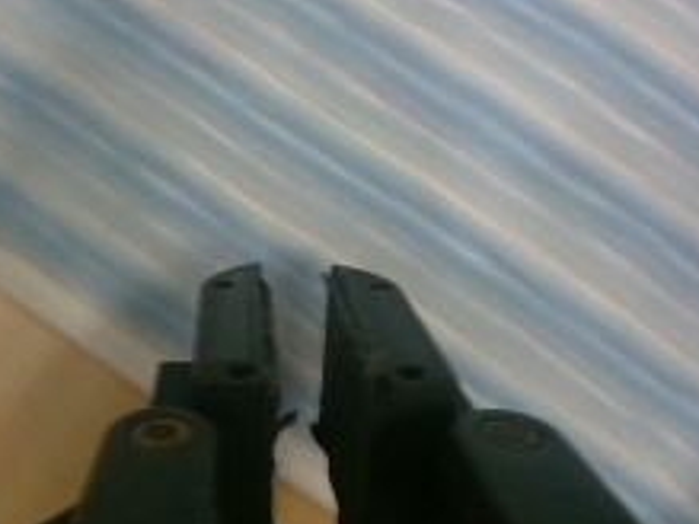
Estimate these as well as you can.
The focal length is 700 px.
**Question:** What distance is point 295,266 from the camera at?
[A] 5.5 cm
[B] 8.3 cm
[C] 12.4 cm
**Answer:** [C] 12.4 cm

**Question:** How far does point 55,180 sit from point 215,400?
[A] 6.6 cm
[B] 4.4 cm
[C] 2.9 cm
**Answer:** [A] 6.6 cm

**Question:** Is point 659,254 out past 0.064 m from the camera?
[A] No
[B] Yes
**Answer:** [B] Yes

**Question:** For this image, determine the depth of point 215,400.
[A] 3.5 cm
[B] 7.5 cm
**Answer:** [B] 7.5 cm

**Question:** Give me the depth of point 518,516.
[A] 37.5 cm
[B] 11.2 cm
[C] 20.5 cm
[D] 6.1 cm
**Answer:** [D] 6.1 cm

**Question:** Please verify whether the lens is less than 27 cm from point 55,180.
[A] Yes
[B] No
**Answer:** [A] Yes

